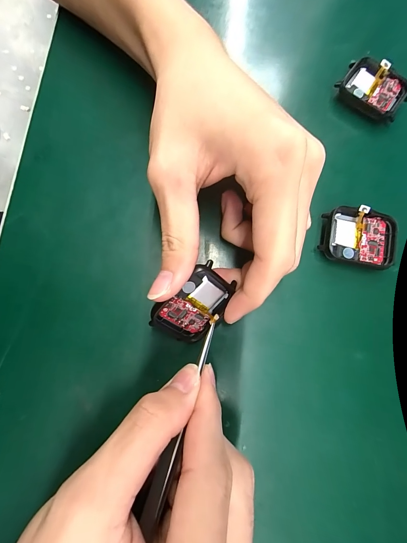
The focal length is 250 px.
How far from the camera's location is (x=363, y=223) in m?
0.16

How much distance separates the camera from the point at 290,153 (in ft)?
0.32

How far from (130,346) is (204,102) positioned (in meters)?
0.14

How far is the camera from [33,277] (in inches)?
6.31

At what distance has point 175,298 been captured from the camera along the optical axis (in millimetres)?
136

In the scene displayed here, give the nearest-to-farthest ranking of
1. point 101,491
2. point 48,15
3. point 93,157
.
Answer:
1. point 101,491
2. point 93,157
3. point 48,15

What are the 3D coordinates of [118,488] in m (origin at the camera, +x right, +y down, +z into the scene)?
(-0.031, 0.080, 0.092)

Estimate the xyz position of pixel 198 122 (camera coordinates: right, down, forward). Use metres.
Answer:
(-0.002, -0.069, 0.116)

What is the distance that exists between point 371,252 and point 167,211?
13.3 cm

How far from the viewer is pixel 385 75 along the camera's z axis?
18.1 centimetres

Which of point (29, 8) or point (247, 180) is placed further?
point (29, 8)

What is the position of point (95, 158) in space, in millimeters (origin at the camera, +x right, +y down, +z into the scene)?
(-77, -81, 179)

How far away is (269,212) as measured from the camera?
0.11m

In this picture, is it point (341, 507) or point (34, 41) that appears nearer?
point (341, 507)

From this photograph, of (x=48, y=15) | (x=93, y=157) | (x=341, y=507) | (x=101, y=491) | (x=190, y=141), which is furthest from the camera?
(x=48, y=15)

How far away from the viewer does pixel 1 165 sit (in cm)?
100.9

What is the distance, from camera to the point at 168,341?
155 mm

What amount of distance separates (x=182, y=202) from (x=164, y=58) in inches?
3.10

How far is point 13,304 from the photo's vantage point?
15.9 centimetres

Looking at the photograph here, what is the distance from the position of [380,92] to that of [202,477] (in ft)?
0.85

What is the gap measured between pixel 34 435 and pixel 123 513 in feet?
0.27

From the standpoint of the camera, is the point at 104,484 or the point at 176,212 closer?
the point at 104,484

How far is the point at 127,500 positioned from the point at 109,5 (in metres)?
0.26
